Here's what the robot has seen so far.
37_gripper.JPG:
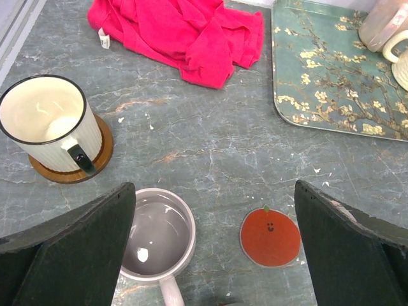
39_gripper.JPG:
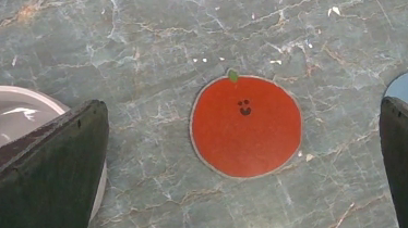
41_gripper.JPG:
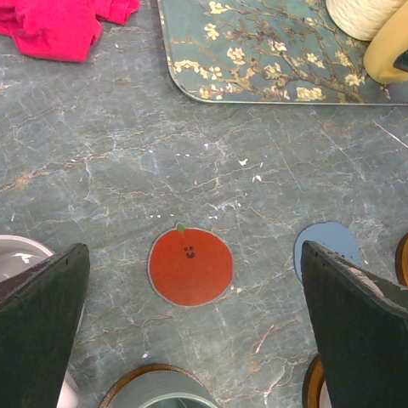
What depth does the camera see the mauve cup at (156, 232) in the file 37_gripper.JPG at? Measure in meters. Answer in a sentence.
It's about 0.355 m away.
